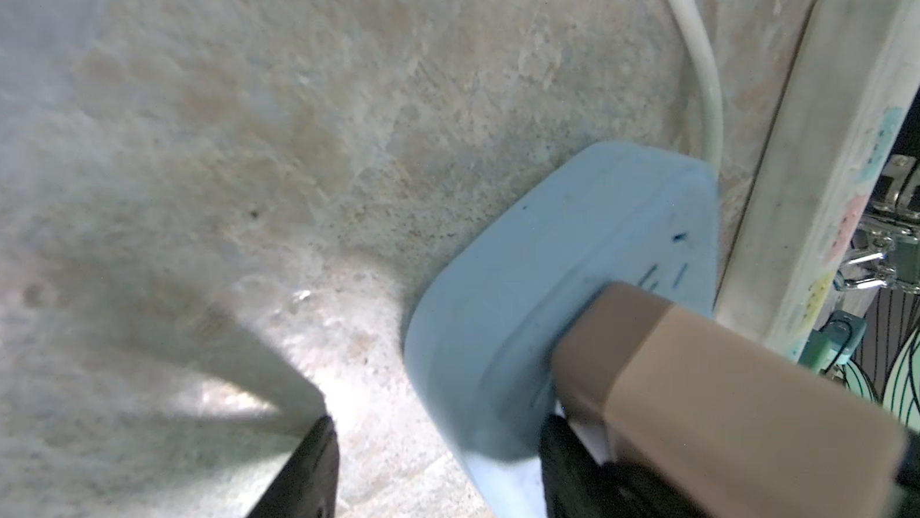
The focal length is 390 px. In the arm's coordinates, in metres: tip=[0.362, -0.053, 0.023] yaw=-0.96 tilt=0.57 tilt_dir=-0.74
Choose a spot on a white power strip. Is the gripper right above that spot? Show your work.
White power strip: pixel (874, 29)
Where the gripper would land: (438, 430)
Error right in the picture ≈ 0.200 m
Error up in the picture ≈ 0.089 m
Picture right, in the arm's axes = (cos(yaw), sin(yaw)) = (cos(-0.96), sin(-0.96)) = (0.574, -0.819)
Picture up, in the arm's axes = (-sin(yaw), cos(yaw)) = (0.819, 0.574)
Move = error right · picture right + error up · picture up = 0.200 · (0.574, -0.819) + 0.089 · (0.819, 0.574) = (0.188, -0.113) m
New position = tip + move = (0.362, -0.053) + (0.188, -0.113) = (0.550, -0.166) m
Length of the move = √(0.188² + (-0.113)²) = 0.219 m
Lined up (within 0.02 m)? 0.219 ≥ 0.02, so no
